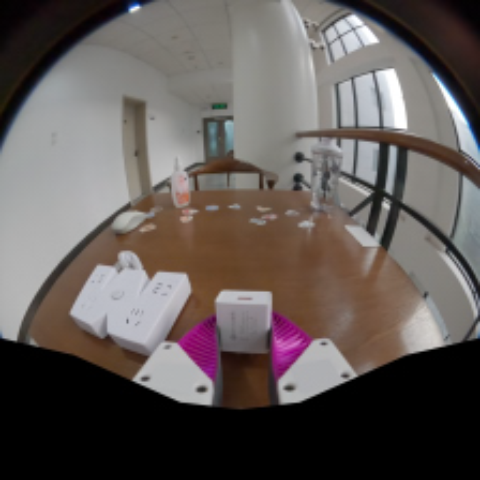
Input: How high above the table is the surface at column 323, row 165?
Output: 13.4 centimetres
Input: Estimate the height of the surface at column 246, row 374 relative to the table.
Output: 0.0 centimetres
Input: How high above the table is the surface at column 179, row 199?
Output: 2.7 centimetres
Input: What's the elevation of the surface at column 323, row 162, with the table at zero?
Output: 14.3 centimetres
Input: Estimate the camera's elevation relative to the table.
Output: 18.2 centimetres
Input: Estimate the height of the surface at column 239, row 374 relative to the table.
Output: 0.0 centimetres
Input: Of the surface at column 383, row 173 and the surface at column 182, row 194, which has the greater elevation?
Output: the surface at column 383, row 173
